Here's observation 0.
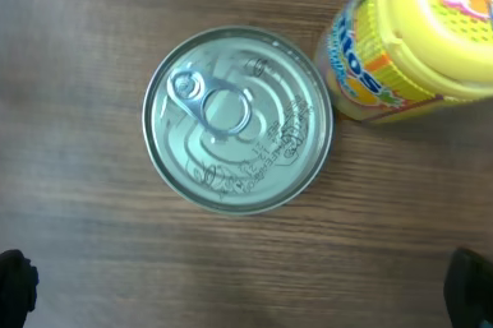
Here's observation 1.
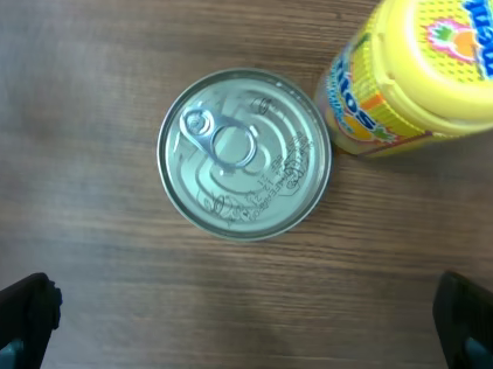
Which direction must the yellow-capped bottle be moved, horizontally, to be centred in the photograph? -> left
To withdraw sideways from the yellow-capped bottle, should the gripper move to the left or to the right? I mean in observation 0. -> left
